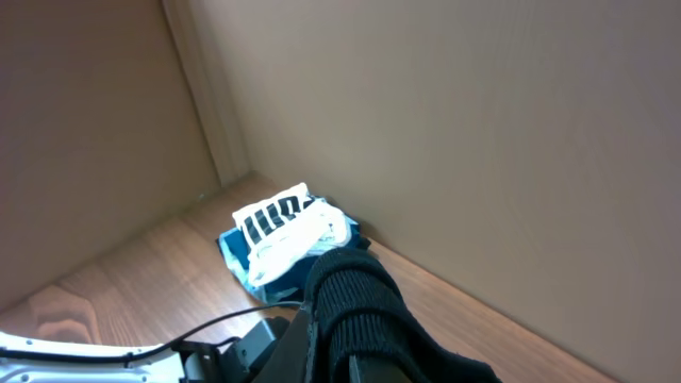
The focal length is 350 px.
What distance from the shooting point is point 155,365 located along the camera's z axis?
33.3 centimetres

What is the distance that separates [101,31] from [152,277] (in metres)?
0.57

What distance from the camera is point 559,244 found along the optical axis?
493mm

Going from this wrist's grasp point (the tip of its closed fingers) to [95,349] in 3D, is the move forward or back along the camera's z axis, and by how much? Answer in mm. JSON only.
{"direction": "forward", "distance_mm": 213}

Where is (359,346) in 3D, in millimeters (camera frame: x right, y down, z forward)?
(4, 31, 68)

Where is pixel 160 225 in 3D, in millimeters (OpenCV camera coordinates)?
(-502, 98, 974)

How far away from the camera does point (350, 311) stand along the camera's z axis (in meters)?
0.08

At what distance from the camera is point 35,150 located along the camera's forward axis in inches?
29.04

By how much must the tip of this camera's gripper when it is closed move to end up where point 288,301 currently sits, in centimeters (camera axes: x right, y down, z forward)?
(-9.8, 19.1, 60.4)

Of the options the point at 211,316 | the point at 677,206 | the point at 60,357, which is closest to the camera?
the point at 60,357

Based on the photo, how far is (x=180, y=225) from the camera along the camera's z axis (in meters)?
0.96

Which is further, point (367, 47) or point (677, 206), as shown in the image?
point (367, 47)

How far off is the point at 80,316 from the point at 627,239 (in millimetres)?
998

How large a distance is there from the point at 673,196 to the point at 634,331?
239 millimetres

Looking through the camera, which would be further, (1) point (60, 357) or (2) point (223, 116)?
(2) point (223, 116)

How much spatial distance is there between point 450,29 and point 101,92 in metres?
0.77

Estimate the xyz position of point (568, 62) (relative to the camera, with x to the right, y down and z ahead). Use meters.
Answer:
(0.248, -0.137, 0.365)

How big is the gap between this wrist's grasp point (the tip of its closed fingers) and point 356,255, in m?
0.02

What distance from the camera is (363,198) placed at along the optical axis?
2.562 feet

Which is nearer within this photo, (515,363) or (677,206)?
(677,206)

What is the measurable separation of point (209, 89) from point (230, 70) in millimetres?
124

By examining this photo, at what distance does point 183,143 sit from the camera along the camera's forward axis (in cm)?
98.1

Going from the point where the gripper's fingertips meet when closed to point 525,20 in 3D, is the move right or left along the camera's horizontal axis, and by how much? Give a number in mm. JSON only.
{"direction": "right", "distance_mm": 205}

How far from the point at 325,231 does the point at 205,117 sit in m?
0.55

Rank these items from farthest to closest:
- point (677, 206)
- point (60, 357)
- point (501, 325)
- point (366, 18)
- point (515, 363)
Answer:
1. point (501, 325)
2. point (515, 363)
3. point (366, 18)
4. point (677, 206)
5. point (60, 357)

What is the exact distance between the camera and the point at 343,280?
0.09 m

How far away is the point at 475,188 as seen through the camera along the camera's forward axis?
1.792 ft
